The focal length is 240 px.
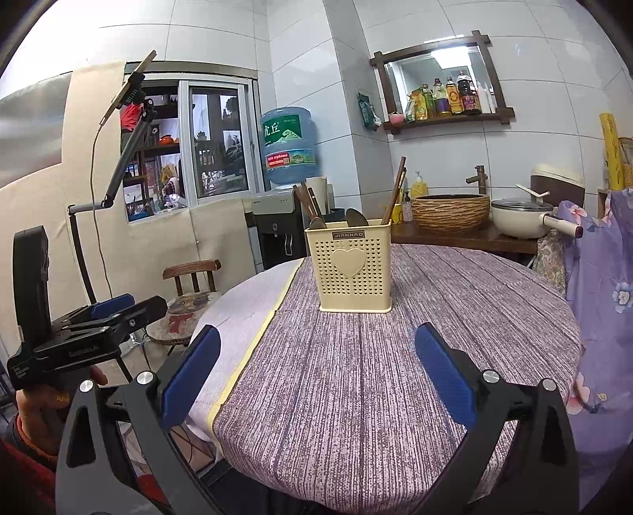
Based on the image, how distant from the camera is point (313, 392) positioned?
252 mm

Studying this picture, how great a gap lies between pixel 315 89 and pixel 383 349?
127.5cm

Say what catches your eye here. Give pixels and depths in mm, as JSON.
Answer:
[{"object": "woven basket", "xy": [450, 210], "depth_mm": 827}, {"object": "round table", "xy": [455, 317], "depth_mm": 347}, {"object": "cream perforated utensil holder", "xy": [354, 269], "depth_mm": 401}]

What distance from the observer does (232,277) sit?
119.1 cm

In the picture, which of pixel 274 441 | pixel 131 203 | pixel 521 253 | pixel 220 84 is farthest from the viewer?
pixel 220 84

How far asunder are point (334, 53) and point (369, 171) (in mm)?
674

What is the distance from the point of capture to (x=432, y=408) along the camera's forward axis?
0.639 feet

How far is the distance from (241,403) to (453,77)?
152.2 centimetres

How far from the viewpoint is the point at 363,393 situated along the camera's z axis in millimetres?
238

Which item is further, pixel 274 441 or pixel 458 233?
pixel 458 233

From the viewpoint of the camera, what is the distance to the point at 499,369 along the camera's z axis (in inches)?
8.29

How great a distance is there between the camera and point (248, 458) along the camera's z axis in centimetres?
16.6

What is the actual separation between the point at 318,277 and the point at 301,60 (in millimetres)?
1321

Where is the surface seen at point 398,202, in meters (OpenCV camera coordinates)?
(0.471, -0.311, 1.327)

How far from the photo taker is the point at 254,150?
125.7cm

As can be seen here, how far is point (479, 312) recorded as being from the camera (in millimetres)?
338

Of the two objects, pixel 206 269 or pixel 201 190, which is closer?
pixel 206 269

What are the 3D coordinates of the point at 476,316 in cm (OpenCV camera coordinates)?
(26.2, 9.9, 33.1)
